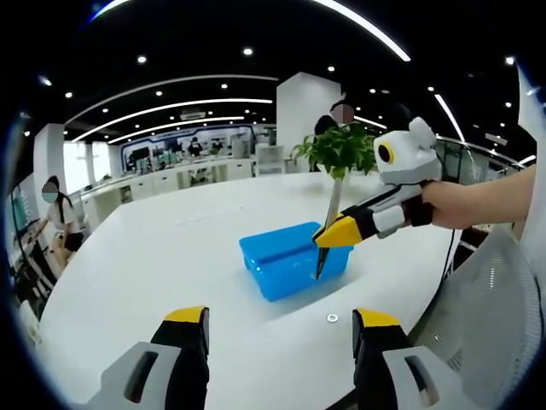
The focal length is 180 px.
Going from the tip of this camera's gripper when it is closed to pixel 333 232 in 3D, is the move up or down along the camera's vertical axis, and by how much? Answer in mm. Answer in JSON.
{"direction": "up", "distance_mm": 48}

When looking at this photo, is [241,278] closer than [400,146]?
No

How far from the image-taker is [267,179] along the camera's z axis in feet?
3.690

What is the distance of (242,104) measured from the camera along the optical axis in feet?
14.172

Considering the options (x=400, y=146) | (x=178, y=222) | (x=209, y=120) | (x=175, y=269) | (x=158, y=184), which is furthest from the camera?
(x=209, y=120)

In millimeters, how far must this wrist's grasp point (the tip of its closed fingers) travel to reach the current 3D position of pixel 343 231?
98

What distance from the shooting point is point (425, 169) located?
14.5 centimetres

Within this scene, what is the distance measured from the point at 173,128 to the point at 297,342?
18.961 ft

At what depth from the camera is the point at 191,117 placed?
4.063 m

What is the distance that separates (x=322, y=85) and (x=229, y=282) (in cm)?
390.3

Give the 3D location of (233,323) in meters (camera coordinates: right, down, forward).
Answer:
(-0.067, 0.136, 0.211)

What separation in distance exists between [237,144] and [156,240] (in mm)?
3200

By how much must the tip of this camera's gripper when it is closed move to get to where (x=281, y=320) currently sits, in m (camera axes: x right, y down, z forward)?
(-0.005, 0.073, 0.102)

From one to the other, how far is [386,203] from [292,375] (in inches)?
8.27

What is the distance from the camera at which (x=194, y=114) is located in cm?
406.2

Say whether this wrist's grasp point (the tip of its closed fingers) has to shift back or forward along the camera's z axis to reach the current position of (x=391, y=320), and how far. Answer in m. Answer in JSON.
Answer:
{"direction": "back", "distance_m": 0.038}

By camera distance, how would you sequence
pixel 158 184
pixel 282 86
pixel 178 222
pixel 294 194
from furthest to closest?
pixel 282 86
pixel 158 184
pixel 294 194
pixel 178 222

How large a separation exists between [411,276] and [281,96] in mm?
4196

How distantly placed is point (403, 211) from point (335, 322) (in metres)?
0.165

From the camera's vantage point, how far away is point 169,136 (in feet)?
13.312

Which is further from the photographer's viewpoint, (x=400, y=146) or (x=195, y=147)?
(x=195, y=147)

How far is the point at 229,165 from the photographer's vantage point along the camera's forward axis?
2.682 meters

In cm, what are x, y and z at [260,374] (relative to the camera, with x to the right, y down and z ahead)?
(-2.4, 16.5, 14.4)

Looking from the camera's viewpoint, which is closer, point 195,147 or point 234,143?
point 234,143

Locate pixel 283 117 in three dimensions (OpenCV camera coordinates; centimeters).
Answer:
(2.3, -226.2, 339.4)

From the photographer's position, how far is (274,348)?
178mm

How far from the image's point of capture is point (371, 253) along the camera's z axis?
360 millimetres
